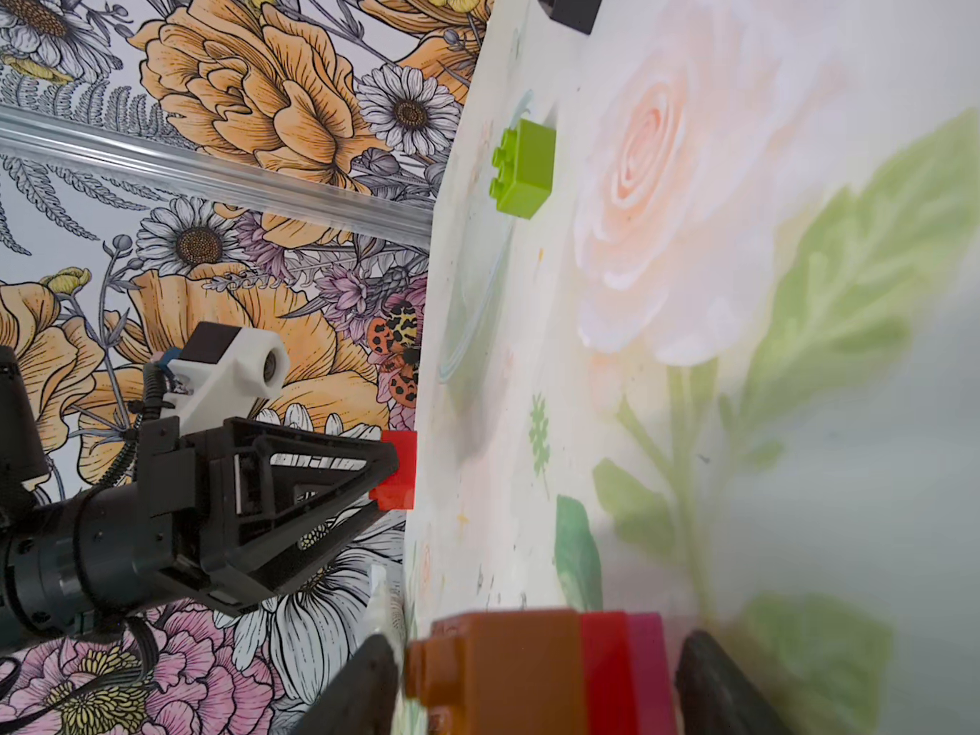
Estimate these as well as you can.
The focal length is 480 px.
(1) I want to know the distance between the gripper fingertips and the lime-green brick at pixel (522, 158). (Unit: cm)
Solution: 20.2
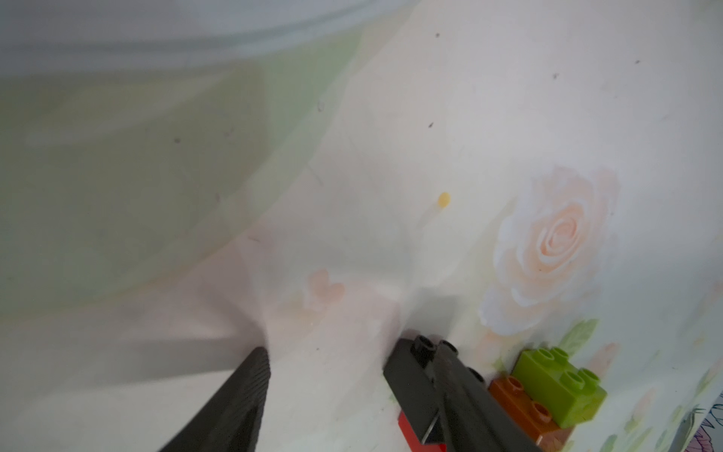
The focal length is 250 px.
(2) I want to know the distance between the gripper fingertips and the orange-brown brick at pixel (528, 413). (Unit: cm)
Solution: 12.4
